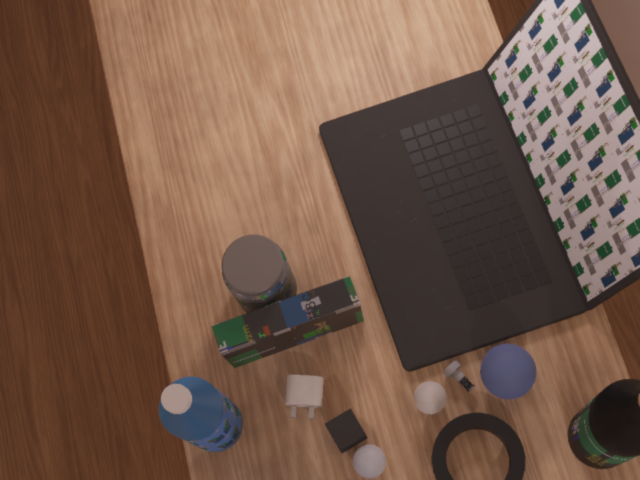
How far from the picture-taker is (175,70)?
1.366m

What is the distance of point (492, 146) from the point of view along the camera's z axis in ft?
4.164

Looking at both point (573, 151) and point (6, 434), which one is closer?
point (573, 151)

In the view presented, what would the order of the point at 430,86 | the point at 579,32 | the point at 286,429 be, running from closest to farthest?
the point at 579,32
the point at 286,429
the point at 430,86

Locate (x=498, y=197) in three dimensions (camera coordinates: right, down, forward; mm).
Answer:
(232, -55, 1246)

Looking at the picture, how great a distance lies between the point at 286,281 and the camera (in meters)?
1.158

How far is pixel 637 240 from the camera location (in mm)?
1087

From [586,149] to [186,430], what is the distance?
568 millimetres

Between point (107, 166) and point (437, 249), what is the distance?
3.281 feet

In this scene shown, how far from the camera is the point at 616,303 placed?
5.983ft

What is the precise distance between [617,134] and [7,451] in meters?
1.319

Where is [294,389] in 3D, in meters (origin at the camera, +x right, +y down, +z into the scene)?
(-0.031, 0.184, 1.182)

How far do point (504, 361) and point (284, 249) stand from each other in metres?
0.326

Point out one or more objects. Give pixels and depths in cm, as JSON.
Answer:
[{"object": "bottle", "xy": [200, 414], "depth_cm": 103.2}, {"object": "jar", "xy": [257, 272], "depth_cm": 113.2}]

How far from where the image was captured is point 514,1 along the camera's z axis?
2046 millimetres

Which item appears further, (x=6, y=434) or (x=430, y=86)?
(x=6, y=434)

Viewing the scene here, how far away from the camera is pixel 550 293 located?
47.30 inches

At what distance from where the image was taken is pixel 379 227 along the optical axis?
125.0 cm
